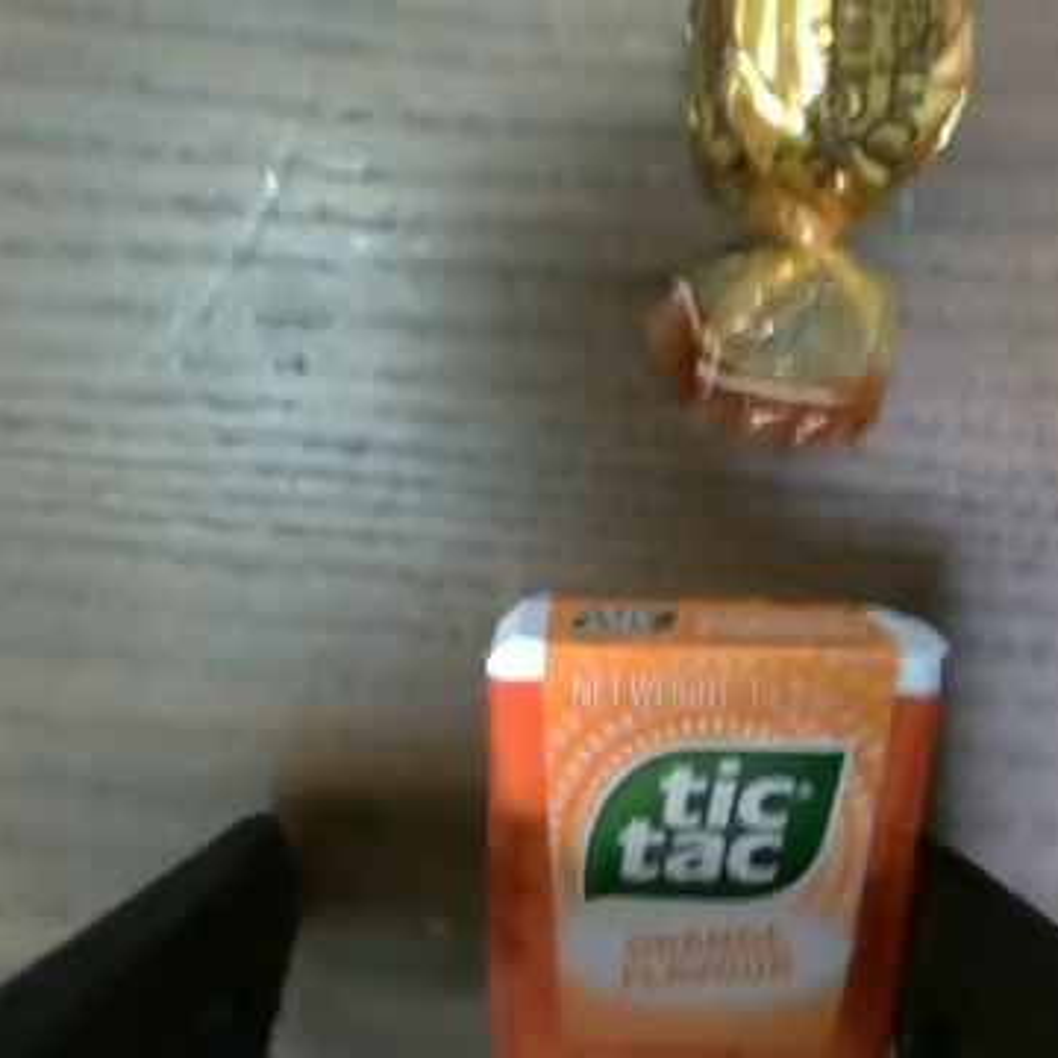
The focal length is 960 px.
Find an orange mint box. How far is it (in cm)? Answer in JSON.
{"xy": [712, 730], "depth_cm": 7.5}
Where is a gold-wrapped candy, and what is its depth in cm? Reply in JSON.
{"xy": [830, 83], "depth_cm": 6.8}
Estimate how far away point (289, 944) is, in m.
0.10
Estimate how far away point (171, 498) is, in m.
0.09
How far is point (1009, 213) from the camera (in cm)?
8.1
